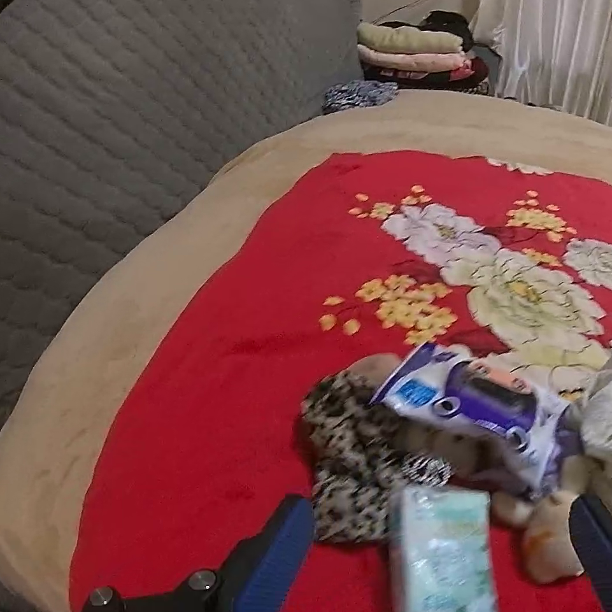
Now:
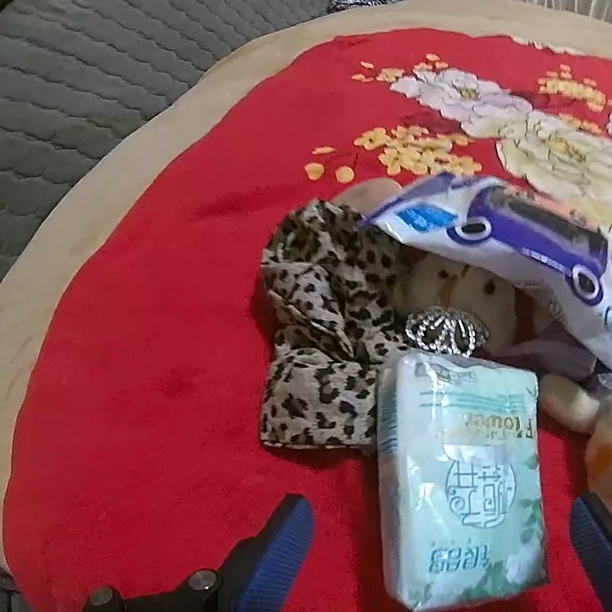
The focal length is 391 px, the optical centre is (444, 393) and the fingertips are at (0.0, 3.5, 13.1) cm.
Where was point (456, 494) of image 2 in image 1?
[437, 567]
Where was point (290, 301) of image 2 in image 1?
[327, 445]
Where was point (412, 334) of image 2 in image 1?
[408, 469]
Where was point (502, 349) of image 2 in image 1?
[467, 475]
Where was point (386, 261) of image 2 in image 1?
[392, 420]
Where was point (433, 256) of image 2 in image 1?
[421, 422]
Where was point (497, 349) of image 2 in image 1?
[464, 475]
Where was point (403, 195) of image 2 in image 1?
[400, 370]
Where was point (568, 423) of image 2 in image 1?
[510, 522]
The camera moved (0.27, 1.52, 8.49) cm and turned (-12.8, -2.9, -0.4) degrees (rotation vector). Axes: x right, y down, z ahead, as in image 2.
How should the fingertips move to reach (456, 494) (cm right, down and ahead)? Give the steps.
Same point in image 1: (437, 567)
Lens distortion: too large to triangulate
Depth ≈ 10.8 cm
Right of the camera = (x - centre x) * depth / focal length = (456 - 444) * 10.8 / 391 = 0.3 cm
Down from the camera = (y - centre y) * depth / focal length = (494 - 393) * 10.8 / 391 = 2.8 cm
Offset = (right, down, depth) - fingertips = (0.3, 2.8, 10.8) - (0.0, 3.5, 13.1) = (0.3, -0.7, -2.3) cm
Is that point where the fingertips would close? maybe
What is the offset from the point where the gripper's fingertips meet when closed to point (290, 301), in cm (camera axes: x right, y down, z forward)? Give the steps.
Same point in image 1: (327, 445)
Lens distortion: too large to triangulate
Depth ≈ 13.9 cm
Right of the camera ≈ -5.9 cm
Down from the camera ≈ -3.5 cm
Offset = (right, down, depth) - fingertips = (-5.9, -3.5, 13.9) - (0.0, 3.5, 13.1) = (-5.9, -7.0, 0.8) cm
Is that point where the fingertips would close? no
